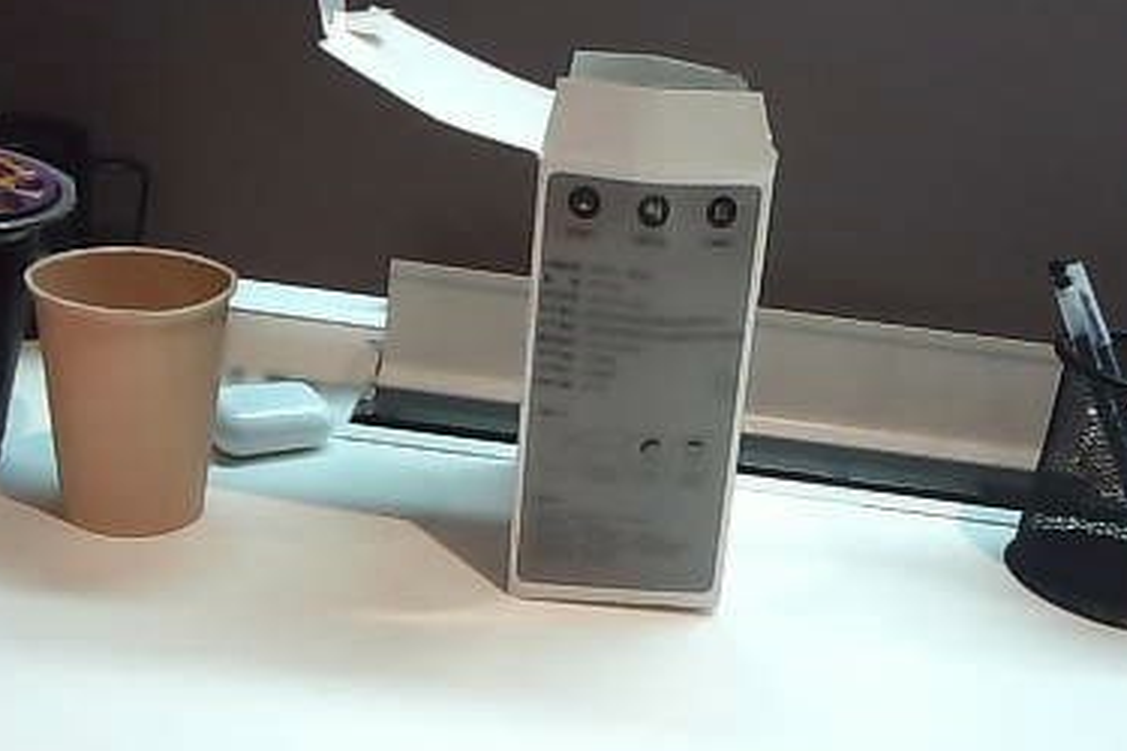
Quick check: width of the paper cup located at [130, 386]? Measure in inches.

2.3 in

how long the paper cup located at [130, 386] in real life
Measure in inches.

4.4 in

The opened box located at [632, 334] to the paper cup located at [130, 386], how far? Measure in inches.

7.1 in

